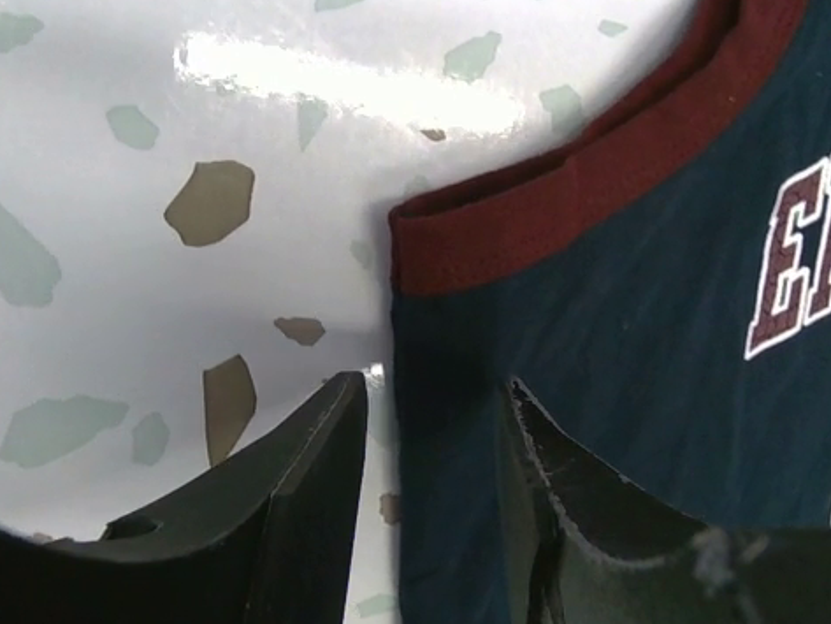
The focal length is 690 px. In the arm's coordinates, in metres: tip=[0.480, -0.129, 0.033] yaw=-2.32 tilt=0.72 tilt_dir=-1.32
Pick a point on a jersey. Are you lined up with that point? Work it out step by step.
Jersey: pixel (749, 287)
Where the gripper would land if lowered vertically: (402, 364)
Gap right in the picture ≈ 0.101 m
Gap up in the picture ≈ 0.010 m
Picture right, in the arm's axes = (cos(yaw), sin(yaw)) = (cos(-2.32), sin(-2.32)) = (-0.681, -0.732)
Picture up, in the arm's axes = (-sin(yaw), cos(yaw)) = (0.732, -0.681)
Move = gap right × picture right + gap up × picture up = 0.101 × (-0.681, -0.732) + 0.010 × (0.732, -0.681) = (-0.061, -0.081) m
Goal = tip + move = (0.480, -0.129) + (-0.061, -0.081) = (0.419, -0.210) m
Distance to move = √((-0.061)² + (-0.081)²) = 0.101 m
Lined up (within 0.02 m)? 0.101 ≥ 0.02, so no
